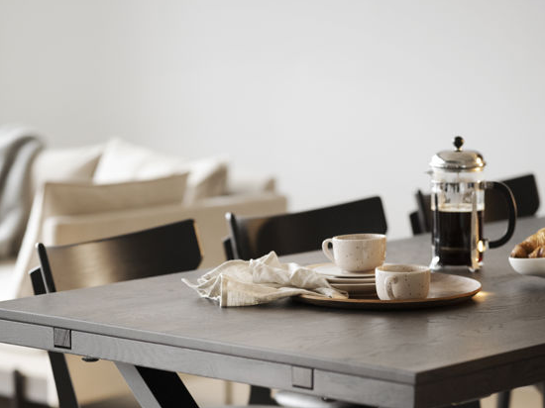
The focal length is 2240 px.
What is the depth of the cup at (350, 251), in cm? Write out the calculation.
Edges: (322, 249), (386, 246)
Actual size: about 11.1 cm
Apparent size = sqrt((386 - 322)^2 + (249 - 246)^2) = 64 px
Depth = focal length * actual size / apparent size = 2240 * 11.1 / 64 = 388.5 cm
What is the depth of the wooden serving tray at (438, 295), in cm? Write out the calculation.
Edges: (305, 306), (481, 285)
Actual size: about 30.6 cm
Apparent size = sqrt((481 - 305)^2 + (306 - 285)^2) = 177 px
Depth = focal length * actual size / apparent size = 2240 * 30.6 / 177 = 387.3 cm
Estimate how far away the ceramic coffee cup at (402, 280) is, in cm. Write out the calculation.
Edges: (375, 282), (430, 282)
Actual size: about 9.3 cm
Apparent size = 430 - 375 = 55 px
Depth = focal length * actual size / apparent size = 2240 * 9.3 / 55 = 378.8 cm
